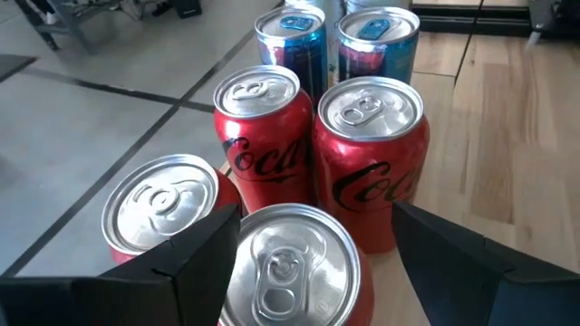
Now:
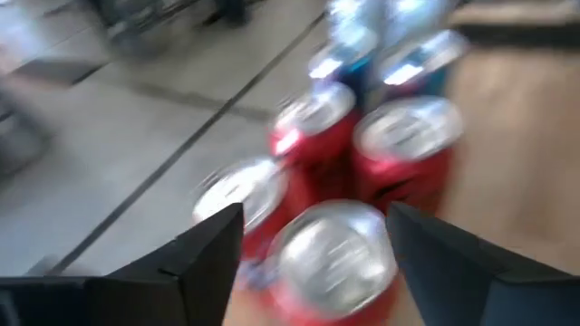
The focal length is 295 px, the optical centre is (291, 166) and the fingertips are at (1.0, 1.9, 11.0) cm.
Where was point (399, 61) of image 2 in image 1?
[357, 30]
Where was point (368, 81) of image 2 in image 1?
[324, 59]
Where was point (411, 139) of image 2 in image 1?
[381, 114]
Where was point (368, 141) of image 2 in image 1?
[334, 119]
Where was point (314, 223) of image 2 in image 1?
[268, 223]
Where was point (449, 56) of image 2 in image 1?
[409, 28]
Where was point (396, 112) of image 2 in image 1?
[361, 85]
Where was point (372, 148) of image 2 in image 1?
[339, 126]
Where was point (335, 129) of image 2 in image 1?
[292, 108]
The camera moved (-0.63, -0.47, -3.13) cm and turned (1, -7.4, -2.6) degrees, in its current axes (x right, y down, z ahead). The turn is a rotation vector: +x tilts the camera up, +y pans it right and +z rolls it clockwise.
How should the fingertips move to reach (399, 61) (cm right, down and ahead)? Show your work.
Match in image 1: (357, 30)
Lens distortion: small
Without the rotation = (357, 30) rotated by (-1, 7.4, 2.6) degrees = (404, 35)
Shift in y = 35 − 61 = -26 px
Pixels from centre = 35 − 166 = -131 px
Depth = (focal length × move down − pixels from centre × move ahead) ÷ shift = (295 × (-0.47) − (-131) × (-3.13)) ÷ (-26) = (-138.65 − 410.03) ÷ (-26) = -548.68 ÷ (-26) = 21.1 cm
Right of the camera = (x − centre x) × depth ÷ focal length = (399 − 291) × 21.1 ÷ 295 = 7.7 cm
Down from the camera = (y − centre y) × depth ÷ focal length = (61 − 166) × 21.1 ÷ 295 = -7.5 cm
From the fingertips = (right, down, depth) − fingertips = (7.7, -7.5, 21.1) − (1.0, 1.9, 11.0) = (6.7, -9.4, 10.1) cm
Between the fingers? no
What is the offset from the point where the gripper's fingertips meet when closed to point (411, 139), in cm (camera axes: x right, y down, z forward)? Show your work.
Match in image 1: (381, 114)
Lens distortion: small
Without the rotation = (381, 114) rotated by (-1, 7.4, 2.6) degrees = (427, 122)
Shift in y = 122 − 139 = -17 px
Pixels from centre = 122 − 166 = -44 px
Depth = (focal length × move down − pixels from centre × move ahead) ÷ shift = (295 × (-0.47) − (-44) × (-3.13)) ÷ (-17) = (-138.65 − 137.72) ÷ (-17) = -276.37 ÷ (-17) = 16.3 cm
Right of the camera = (x − centre x) × depth ÷ focal length = (411 − 291) × 16.3 ÷ 295 = 6.6 cm
Down from the camera = (y − centre y) × depth ÷ focal length = (139 − 166) × 16.3 ÷ 295 = -1.5 cm
From the fingertips = (right, down, depth) − fingertips = (6.6, -1.5, 16.3) − (1.0, 1.9, 11.0) = (5.6, -3.4, 5.3) cm
Between the fingers? no
